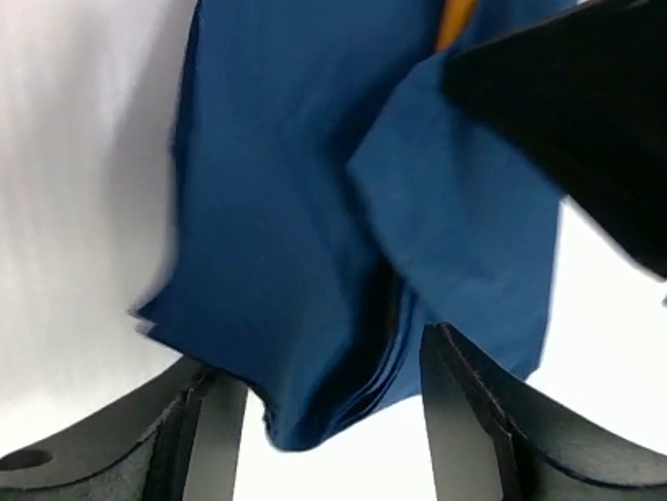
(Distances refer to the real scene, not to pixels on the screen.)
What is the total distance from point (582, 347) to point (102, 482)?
0.22 metres

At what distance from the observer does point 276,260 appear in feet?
0.57

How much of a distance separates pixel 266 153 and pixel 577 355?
152 mm

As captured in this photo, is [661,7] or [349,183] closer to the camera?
[661,7]

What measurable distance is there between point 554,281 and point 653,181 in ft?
0.32

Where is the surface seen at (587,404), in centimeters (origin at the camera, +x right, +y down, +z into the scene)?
(10.2, 6.2, 25.5)

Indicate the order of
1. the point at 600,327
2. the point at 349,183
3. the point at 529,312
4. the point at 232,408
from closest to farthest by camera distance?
1. the point at 232,408
2. the point at 349,183
3. the point at 529,312
4. the point at 600,327

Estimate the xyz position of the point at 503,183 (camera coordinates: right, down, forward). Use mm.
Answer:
(53, -22, 200)

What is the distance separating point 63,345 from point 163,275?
0.099 ft

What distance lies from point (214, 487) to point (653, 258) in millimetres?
105

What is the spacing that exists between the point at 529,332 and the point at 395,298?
2.28 inches

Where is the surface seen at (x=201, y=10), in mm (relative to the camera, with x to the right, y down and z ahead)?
(-32, -59, 156)

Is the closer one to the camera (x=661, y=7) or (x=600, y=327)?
(x=661, y=7)

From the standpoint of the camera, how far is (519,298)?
215mm

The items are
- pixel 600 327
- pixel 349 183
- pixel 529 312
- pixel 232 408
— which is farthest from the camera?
pixel 600 327

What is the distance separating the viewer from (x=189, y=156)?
0.16 m

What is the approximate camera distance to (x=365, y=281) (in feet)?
0.63

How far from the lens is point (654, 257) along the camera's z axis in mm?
141

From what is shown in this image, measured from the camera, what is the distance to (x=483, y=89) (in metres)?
0.17

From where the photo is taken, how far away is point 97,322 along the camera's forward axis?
16.3cm

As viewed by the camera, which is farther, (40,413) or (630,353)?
(630,353)

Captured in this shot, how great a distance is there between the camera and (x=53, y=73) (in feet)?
0.48

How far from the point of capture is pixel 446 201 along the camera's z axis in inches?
7.65
